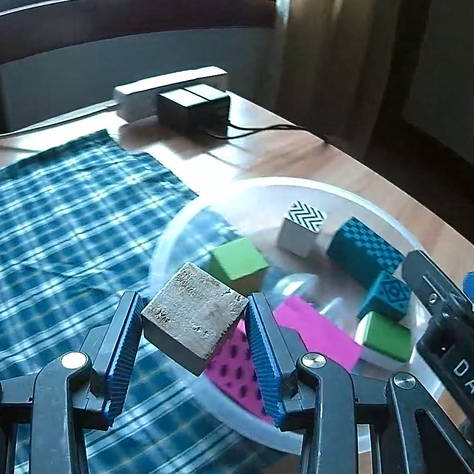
**quick one: in the image, would the white power strip go down or up to get to the plain wooden block at (194, 315)?**
down

**Is the plain wooden block at (194, 315) narrow enough for the robot's fingers, which open to 7 cm?**
yes

**When the white power strip is the comparison point, does the plain wooden block at (194, 315) sit farther from the camera or closer to it?**
closer

